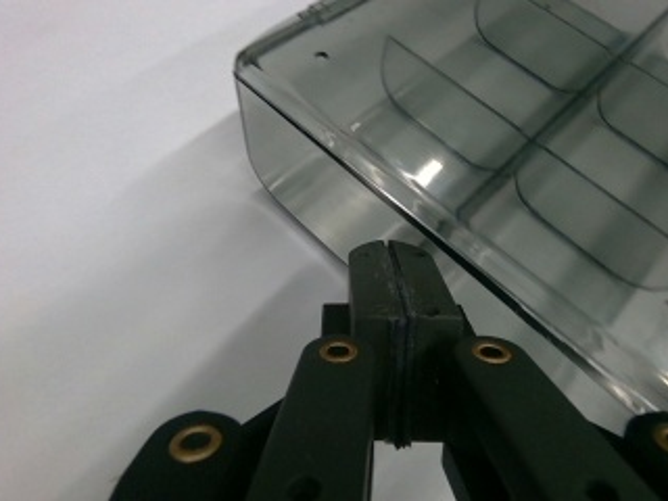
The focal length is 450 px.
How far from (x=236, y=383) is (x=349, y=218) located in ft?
0.194

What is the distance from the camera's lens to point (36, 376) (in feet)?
0.403

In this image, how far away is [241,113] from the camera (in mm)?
166

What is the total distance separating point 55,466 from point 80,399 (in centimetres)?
1.6

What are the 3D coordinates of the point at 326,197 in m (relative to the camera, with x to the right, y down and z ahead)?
(-0.002, -0.017, 0.149)

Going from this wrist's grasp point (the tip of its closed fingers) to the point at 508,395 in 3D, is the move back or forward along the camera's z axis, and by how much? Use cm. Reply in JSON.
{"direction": "back", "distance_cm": 5.2}

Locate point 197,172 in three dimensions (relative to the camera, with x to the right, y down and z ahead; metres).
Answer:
(-0.046, -0.027, 0.155)

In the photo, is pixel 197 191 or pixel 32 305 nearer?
pixel 32 305

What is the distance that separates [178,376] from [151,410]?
0.010 metres

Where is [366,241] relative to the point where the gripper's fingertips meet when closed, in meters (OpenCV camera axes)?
(-0.003, -0.010, 0.024)

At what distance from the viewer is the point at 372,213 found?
14.6cm

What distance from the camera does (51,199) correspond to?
0.484 ft

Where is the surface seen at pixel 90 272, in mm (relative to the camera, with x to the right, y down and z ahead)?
(-73, 7, 137)

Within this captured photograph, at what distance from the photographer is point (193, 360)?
127mm

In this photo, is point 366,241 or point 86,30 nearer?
point 366,241

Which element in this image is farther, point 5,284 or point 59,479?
point 5,284

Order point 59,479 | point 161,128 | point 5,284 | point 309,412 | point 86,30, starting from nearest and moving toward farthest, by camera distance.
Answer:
point 309,412
point 59,479
point 5,284
point 161,128
point 86,30

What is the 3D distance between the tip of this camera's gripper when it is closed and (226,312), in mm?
50

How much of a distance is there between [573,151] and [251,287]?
5.12 inches

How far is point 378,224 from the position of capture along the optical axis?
14.3cm

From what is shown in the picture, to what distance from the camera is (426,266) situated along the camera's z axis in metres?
0.096

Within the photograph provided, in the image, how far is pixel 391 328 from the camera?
7.8 cm

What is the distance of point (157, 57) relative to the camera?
0.179 m

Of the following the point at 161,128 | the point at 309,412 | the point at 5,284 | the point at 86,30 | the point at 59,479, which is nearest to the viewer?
the point at 309,412

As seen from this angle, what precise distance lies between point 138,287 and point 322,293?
0.054m

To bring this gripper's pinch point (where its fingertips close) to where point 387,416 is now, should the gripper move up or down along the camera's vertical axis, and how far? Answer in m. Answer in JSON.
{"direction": "down", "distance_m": 0.022}

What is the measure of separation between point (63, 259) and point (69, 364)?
3.3cm
